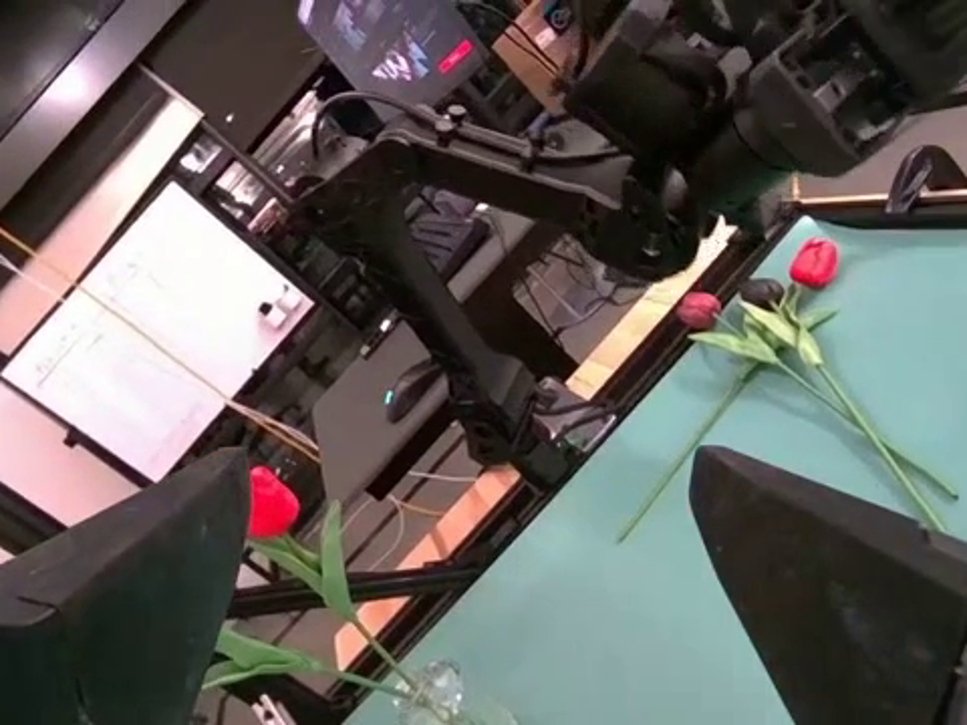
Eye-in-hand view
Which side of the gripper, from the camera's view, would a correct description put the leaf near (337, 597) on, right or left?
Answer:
left
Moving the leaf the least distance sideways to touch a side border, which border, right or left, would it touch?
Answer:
left
